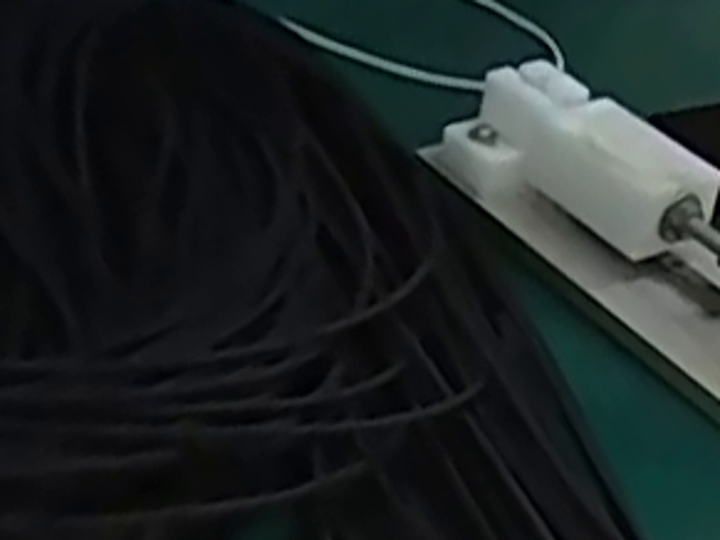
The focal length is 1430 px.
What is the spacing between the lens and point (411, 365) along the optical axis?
490 millimetres

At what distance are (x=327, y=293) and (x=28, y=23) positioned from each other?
0.222 meters

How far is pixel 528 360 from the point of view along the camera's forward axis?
0.511 m

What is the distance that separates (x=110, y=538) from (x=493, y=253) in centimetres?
25.2

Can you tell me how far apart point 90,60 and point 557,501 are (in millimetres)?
306

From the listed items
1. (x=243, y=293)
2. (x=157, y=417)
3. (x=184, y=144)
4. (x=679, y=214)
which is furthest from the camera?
(x=184, y=144)

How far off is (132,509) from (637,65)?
2.382 feet

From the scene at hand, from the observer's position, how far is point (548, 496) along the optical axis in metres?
0.444

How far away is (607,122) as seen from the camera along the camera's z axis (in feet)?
1.909

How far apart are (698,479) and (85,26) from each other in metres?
0.335

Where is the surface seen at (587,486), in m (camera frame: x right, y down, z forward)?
(0.075, 0.071, 0.467)

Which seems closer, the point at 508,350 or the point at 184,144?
the point at 508,350

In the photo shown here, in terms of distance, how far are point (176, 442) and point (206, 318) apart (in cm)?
6.8

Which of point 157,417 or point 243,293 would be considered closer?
point 157,417

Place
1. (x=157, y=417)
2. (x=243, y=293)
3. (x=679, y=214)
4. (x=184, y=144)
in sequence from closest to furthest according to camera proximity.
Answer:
(x=157, y=417) → (x=243, y=293) → (x=679, y=214) → (x=184, y=144)

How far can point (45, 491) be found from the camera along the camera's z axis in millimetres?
372

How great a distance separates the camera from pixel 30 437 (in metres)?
0.380

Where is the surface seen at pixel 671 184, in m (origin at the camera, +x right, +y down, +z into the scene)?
(0.122, -0.033, 0.548)

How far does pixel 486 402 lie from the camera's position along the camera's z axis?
1.544 feet

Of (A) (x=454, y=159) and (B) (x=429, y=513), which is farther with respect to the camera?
(A) (x=454, y=159)

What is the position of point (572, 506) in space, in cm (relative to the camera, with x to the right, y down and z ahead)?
(6.7, 7.4, 44.7)

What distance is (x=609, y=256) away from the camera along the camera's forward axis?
57.2 cm

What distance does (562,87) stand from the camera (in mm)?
597
